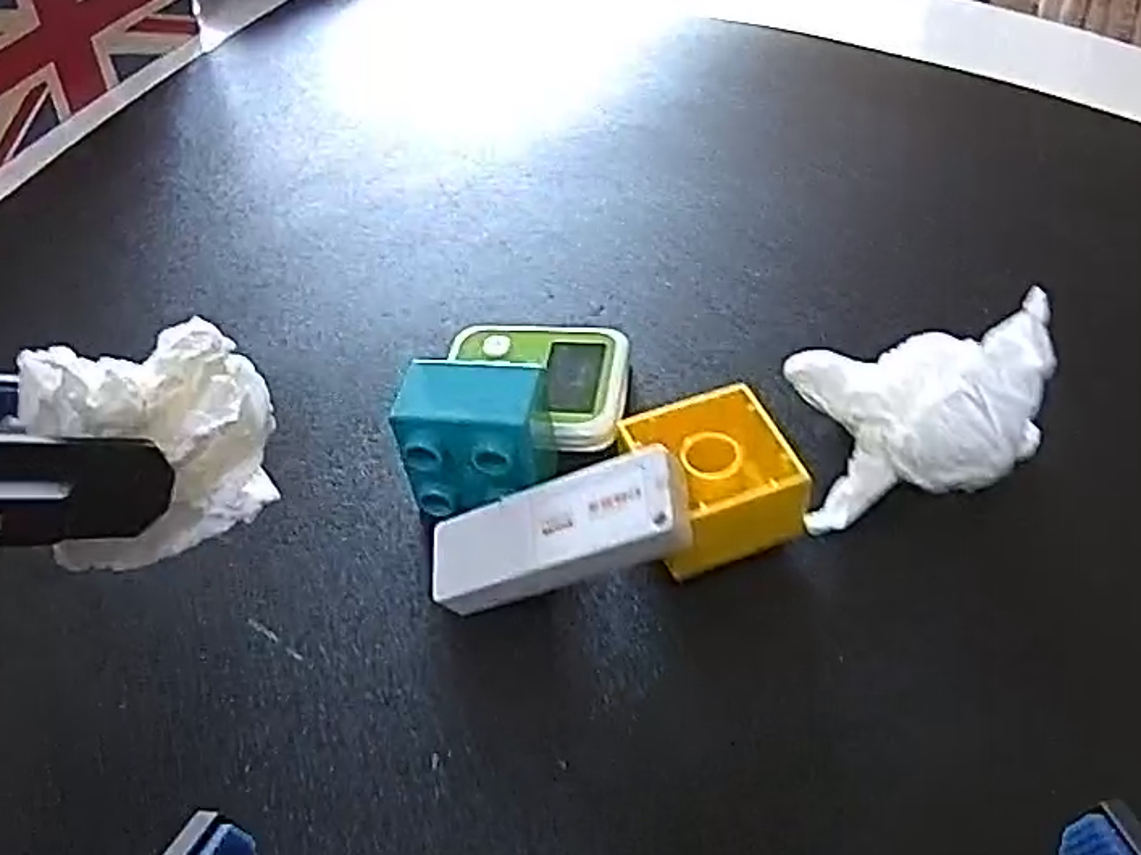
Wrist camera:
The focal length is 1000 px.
Operator: Test: the flat white plastic stick width greater than 42 mm?
Robot: No
Operator: Depth of the yellow toy brick at (722,475) from the viewer in mm? Digits only.
Robot: 206
Operator: How distant is the teal toy brick at (463,434) from the yellow toy brick at (722,475) in mm? Digits only.
Robot: 55
Operator: Depth of the crumpled white tissue from the viewer in mm? Digits only.
Robot: 209
